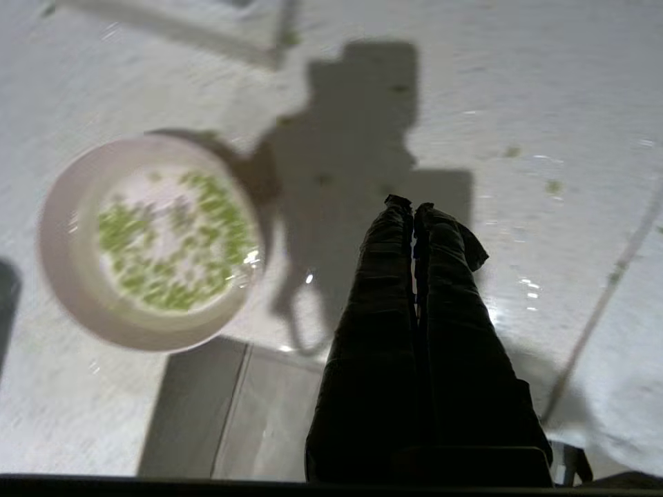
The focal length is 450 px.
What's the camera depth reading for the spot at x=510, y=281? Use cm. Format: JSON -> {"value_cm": 30.8}
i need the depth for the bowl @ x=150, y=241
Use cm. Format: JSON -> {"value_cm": 29.4}
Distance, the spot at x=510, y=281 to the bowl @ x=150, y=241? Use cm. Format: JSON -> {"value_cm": 24.2}
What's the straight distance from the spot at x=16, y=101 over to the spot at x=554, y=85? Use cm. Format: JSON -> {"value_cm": 35.0}
